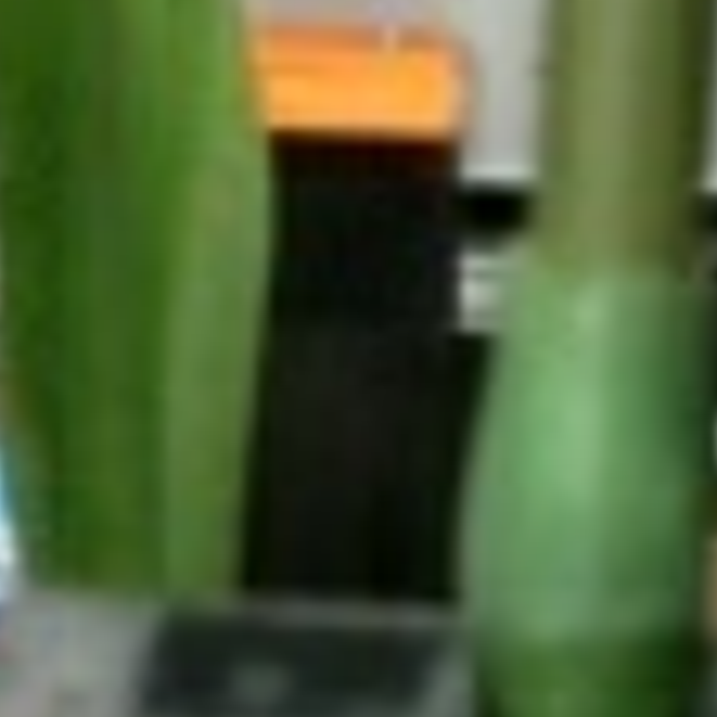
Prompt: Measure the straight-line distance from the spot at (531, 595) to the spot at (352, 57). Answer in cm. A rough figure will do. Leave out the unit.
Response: 26

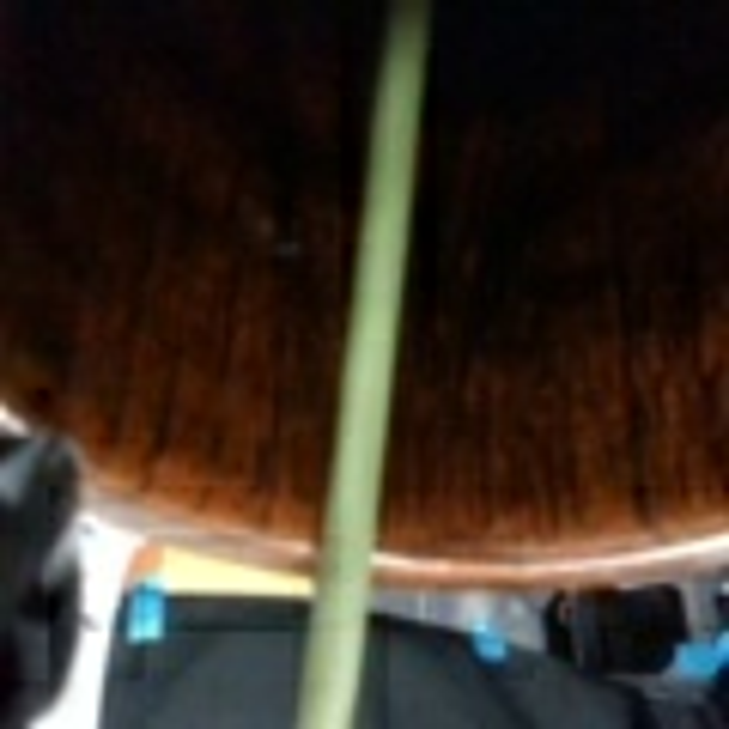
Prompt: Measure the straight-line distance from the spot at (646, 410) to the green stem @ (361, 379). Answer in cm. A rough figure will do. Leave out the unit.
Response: 3

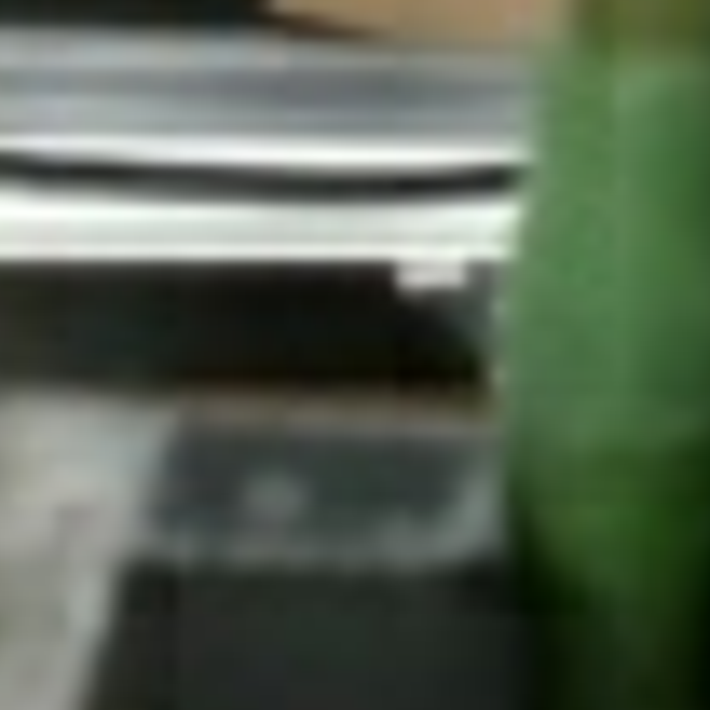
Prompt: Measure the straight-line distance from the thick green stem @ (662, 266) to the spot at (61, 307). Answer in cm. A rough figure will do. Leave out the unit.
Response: 160

